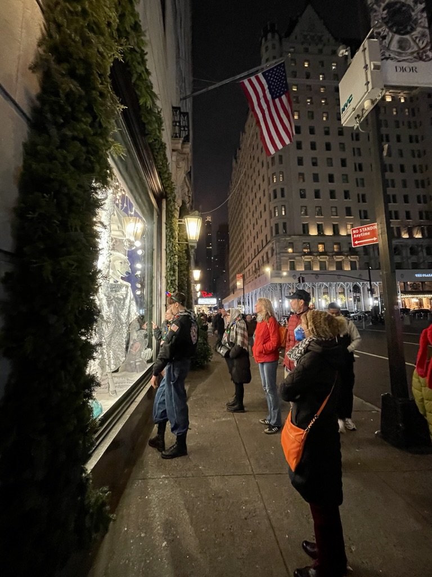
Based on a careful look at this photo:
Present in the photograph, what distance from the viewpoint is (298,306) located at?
15.1 feet

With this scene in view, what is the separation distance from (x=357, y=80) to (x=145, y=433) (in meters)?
6.45

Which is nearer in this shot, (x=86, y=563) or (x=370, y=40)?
(x=86, y=563)

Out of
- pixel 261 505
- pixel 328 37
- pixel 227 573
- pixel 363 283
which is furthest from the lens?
pixel 328 37

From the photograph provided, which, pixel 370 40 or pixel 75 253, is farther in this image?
pixel 370 40

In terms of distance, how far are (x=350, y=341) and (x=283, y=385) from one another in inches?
116

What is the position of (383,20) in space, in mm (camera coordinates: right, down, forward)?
(2528, -4027, 4207)

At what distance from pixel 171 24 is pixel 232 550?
14.1 meters

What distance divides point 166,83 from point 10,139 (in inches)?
342

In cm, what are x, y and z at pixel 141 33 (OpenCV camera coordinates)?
(-106, -362, 397)

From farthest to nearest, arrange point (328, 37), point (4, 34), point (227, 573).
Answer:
point (328, 37), point (227, 573), point (4, 34)

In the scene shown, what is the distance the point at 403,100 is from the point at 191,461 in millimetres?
6719

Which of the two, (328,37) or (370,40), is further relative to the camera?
(328,37)

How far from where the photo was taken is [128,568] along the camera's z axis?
7.03 ft

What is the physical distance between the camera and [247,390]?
716 centimetres

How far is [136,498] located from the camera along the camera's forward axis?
2938 millimetres

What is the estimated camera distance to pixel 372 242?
856 cm

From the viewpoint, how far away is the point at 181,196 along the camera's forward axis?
1200 centimetres

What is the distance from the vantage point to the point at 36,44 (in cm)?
177

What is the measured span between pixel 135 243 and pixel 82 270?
14.7 ft

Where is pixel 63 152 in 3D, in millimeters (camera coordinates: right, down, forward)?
(-959, -849, 1754)

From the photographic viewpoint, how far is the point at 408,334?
62.1 feet

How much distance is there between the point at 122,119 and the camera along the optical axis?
4.15 meters
